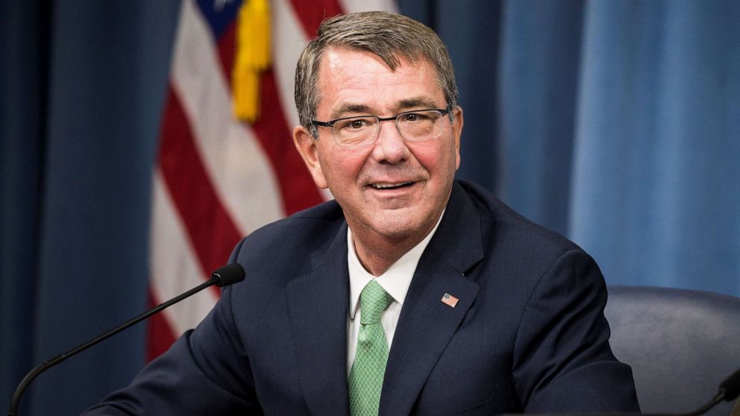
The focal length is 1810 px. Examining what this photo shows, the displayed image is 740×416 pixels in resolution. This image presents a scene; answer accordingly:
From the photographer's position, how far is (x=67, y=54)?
22.5 feet

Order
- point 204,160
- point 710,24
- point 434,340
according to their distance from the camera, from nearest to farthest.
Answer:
point 434,340
point 710,24
point 204,160

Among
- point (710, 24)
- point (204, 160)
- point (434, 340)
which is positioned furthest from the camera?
point (204, 160)

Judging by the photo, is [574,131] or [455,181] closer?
[455,181]

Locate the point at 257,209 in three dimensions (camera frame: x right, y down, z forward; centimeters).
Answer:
(-39, 0, 623)

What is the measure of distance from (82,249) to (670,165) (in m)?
2.64

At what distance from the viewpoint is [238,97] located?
612 cm

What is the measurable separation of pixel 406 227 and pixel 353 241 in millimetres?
463

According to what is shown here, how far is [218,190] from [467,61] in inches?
41.9

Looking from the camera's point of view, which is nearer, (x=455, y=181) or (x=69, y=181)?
(x=455, y=181)

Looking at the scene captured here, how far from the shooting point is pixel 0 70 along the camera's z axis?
7.12 meters

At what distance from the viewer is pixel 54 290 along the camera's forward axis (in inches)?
272

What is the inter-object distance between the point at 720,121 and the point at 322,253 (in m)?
1.49

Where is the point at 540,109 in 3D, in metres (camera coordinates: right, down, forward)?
(0.53, -0.31, 5.60)

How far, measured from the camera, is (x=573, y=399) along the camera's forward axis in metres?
3.08

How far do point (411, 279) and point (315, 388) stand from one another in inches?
12.9

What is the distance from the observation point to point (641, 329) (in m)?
3.93

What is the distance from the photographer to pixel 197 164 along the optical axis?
6.39 m

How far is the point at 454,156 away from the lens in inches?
149

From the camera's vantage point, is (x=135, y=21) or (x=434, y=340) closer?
(x=434, y=340)

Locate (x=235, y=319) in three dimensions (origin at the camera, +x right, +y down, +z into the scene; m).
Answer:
(-0.30, 0.25, 4.02)

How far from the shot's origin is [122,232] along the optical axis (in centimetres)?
701

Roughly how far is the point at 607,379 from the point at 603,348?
0.18 metres
